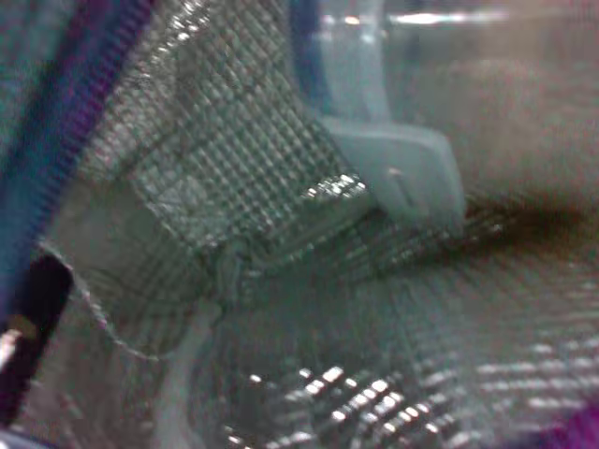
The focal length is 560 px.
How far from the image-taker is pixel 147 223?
25.4 cm

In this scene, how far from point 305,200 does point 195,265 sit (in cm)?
5.9

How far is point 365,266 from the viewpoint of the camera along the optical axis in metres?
0.240

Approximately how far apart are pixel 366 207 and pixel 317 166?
0.029 m

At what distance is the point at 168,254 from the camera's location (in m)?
0.251

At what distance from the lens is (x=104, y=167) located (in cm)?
25.9

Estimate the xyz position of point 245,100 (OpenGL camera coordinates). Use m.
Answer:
(-0.028, 0.059, -0.263)

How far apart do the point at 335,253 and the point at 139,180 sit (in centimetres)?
9.8

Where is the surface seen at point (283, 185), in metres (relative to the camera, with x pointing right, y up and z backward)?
(-0.010, 0.019, -0.261)

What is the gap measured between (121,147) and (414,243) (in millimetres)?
140

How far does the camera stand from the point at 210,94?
26.4 cm

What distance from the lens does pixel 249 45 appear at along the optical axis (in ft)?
0.850

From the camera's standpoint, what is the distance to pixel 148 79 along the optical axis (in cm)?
26.4

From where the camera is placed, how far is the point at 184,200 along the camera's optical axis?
268 mm

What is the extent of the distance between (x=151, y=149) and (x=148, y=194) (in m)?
0.021

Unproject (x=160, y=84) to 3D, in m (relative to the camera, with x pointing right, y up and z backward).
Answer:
(-0.067, 0.066, -0.264)

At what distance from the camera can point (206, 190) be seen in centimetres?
26.8

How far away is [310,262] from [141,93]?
0.363 ft
